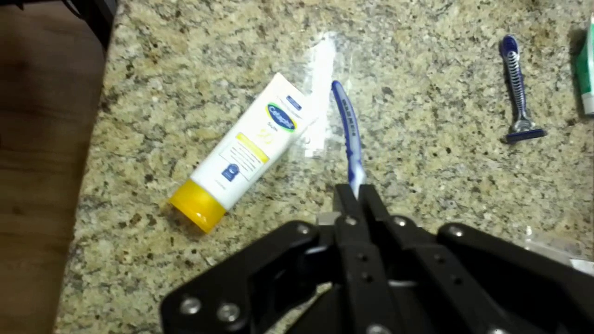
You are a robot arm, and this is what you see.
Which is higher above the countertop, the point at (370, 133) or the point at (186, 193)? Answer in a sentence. It's the point at (186, 193).
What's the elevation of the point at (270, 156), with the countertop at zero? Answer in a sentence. Its height is 0.018 metres.
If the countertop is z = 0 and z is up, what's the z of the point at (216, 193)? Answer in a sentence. Its height is 0.031 metres.
